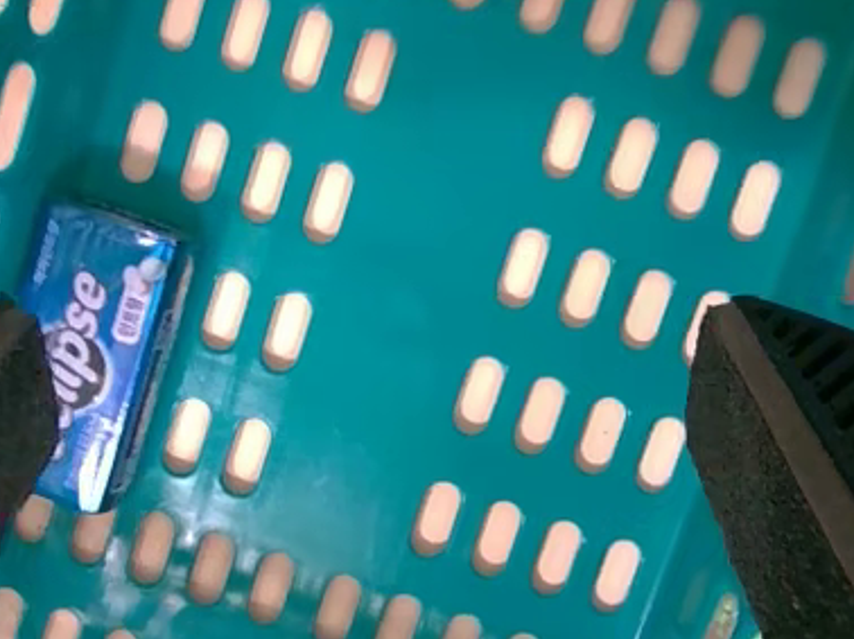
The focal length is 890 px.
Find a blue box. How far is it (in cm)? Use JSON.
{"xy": [107, 335], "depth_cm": 22.2}
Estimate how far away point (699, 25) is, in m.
0.234
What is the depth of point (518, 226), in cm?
24.0
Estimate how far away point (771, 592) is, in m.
0.090
